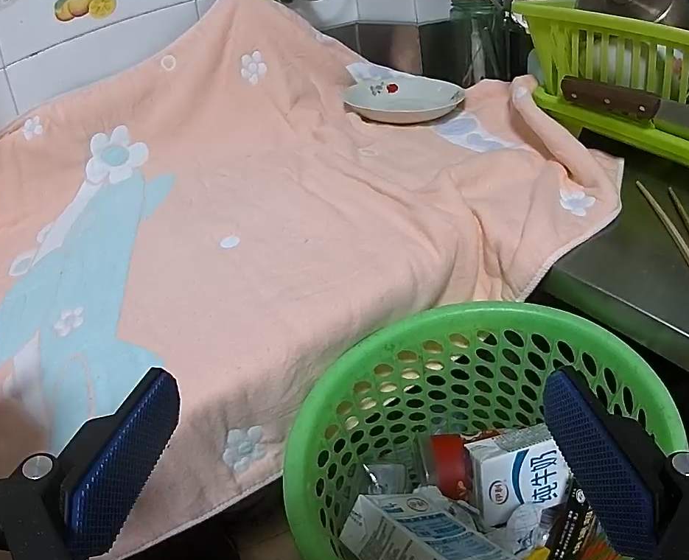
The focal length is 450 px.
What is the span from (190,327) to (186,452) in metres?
0.097

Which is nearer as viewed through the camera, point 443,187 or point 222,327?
point 222,327

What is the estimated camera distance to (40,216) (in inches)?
21.21

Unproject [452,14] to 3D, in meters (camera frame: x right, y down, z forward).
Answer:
(0.183, -0.449, 0.660)

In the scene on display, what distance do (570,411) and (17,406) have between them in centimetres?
36.7

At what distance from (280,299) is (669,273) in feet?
1.051

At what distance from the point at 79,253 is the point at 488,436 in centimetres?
46.1

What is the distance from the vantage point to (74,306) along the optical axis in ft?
1.213

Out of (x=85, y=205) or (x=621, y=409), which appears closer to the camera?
(x=621, y=409)

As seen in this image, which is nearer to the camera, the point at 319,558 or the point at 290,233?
the point at 319,558

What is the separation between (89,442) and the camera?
0.238ft

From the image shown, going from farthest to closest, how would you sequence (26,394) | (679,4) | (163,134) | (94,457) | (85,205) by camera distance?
(163,134) → (85,205) → (679,4) → (26,394) → (94,457)

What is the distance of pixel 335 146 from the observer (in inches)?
21.12

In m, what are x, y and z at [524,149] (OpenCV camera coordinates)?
(0.219, -0.157, 0.504)

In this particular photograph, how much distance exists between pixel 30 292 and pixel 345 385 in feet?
1.132

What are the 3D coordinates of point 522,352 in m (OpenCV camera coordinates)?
(0.150, 0.064, 0.362)

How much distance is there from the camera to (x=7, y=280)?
0.423 meters

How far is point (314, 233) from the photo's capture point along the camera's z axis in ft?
1.336

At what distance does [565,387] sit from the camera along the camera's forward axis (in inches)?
3.77

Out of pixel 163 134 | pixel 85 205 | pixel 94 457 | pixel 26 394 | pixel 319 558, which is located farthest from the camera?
pixel 163 134

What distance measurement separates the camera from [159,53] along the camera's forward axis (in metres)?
0.603

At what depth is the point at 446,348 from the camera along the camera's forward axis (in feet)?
1.215

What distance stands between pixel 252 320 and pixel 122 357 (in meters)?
0.107
